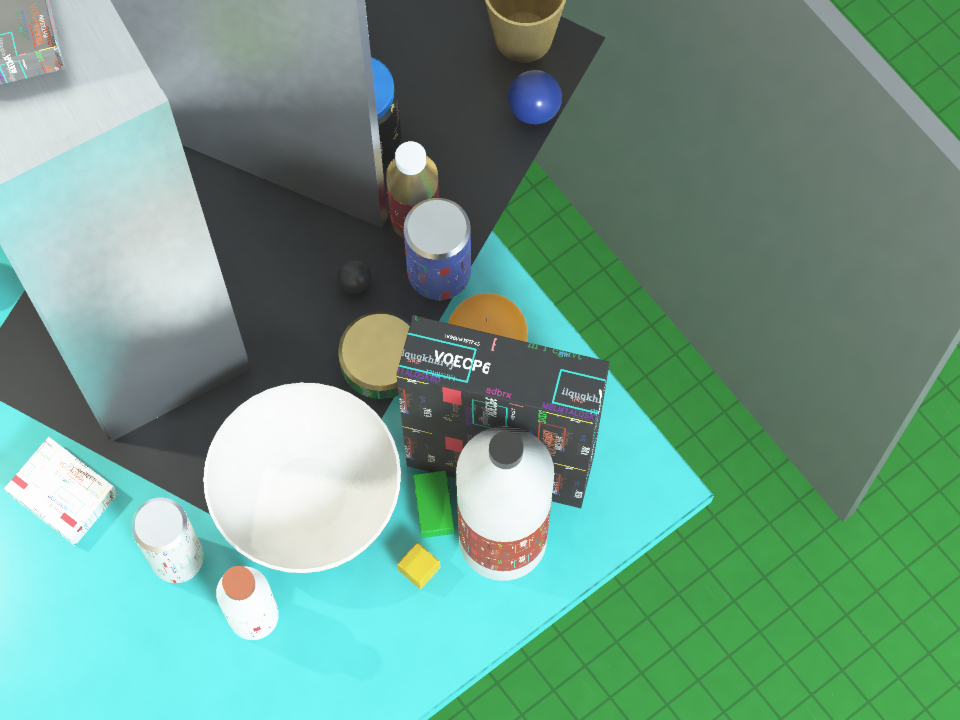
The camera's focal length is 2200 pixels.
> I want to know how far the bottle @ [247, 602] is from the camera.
2.05 m
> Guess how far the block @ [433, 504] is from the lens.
2.18 m
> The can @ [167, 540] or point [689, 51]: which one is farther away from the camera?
point [689, 51]
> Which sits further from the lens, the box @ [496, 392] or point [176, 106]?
point [176, 106]
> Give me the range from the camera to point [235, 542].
2.14 m
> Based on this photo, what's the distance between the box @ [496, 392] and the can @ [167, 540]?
0.36 m
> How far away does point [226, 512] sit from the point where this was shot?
2.16 m
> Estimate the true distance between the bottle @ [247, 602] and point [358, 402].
0.24 m
